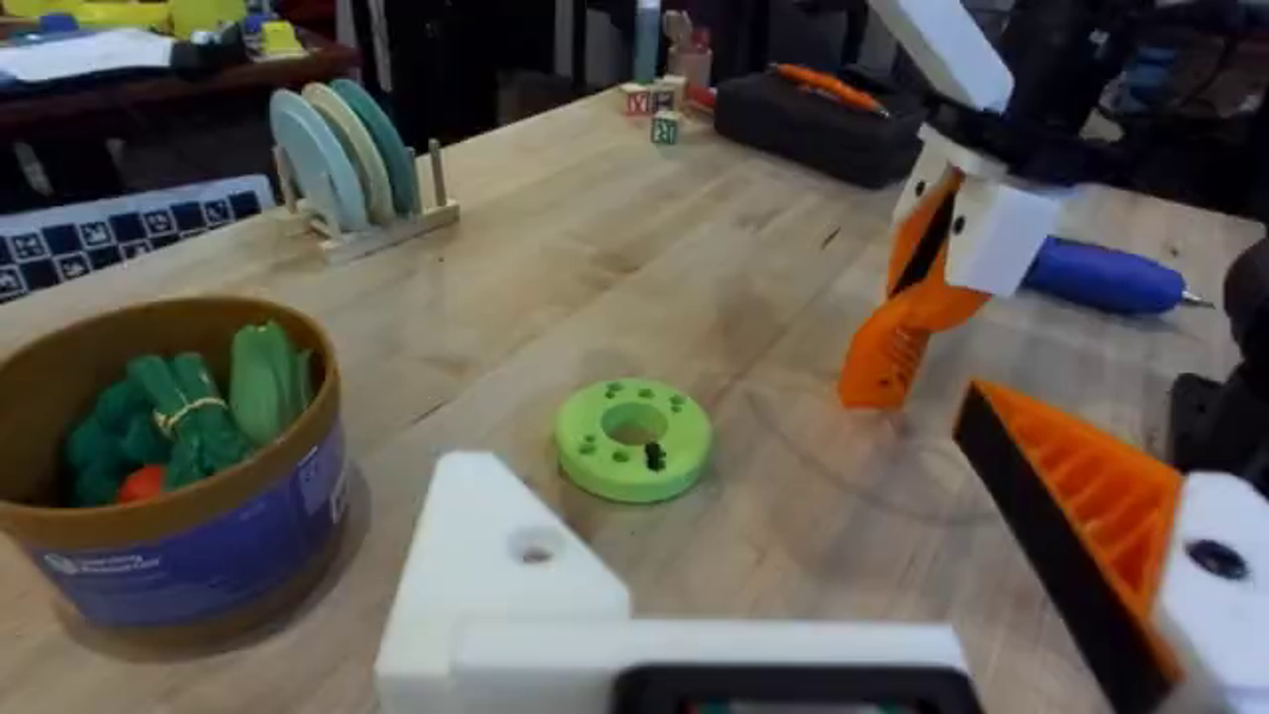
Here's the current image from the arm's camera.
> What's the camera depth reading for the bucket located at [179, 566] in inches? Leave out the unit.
10.3
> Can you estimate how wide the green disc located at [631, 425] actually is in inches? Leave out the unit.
3.4
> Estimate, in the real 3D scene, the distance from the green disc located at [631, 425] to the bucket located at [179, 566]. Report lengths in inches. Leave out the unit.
9.3
